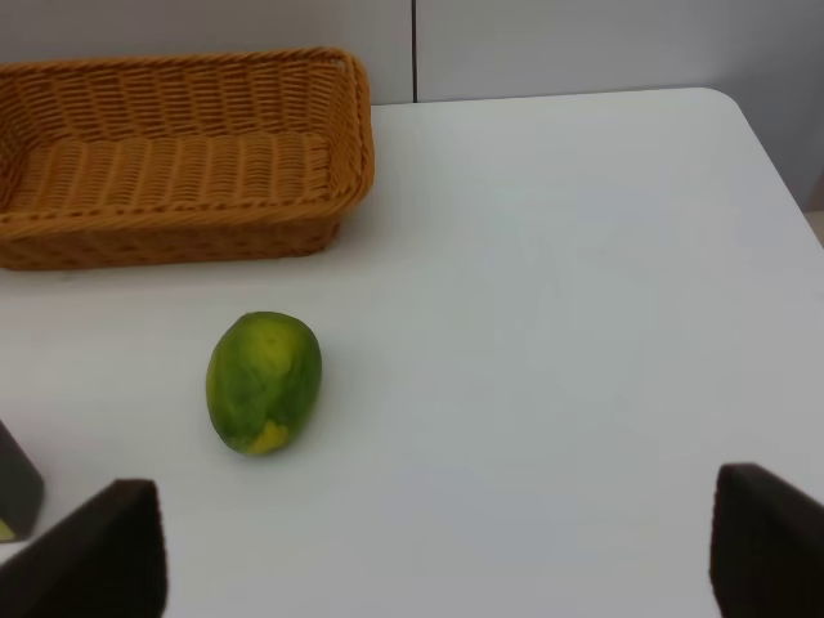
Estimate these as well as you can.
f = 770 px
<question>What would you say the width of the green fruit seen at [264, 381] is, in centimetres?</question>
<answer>6.1 cm.</answer>
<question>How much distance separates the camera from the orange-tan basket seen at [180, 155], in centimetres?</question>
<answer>62.3 cm.</answer>
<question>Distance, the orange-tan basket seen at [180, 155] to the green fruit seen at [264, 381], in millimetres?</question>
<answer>290 mm.</answer>
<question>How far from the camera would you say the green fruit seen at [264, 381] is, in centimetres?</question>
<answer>40.7 cm.</answer>
